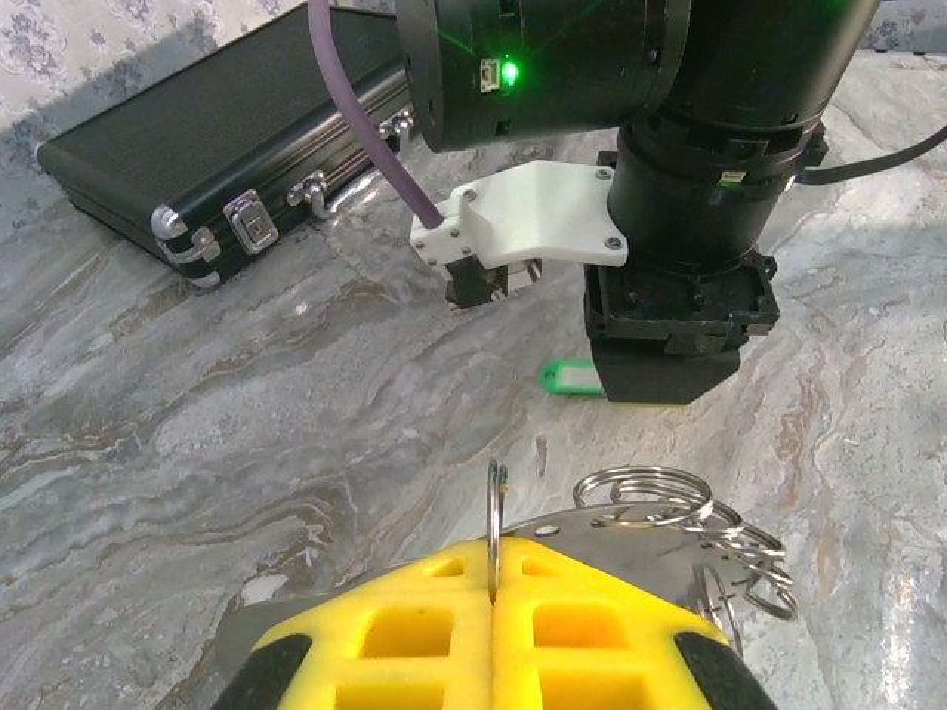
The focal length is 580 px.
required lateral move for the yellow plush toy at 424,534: can't see any yellow plush toy
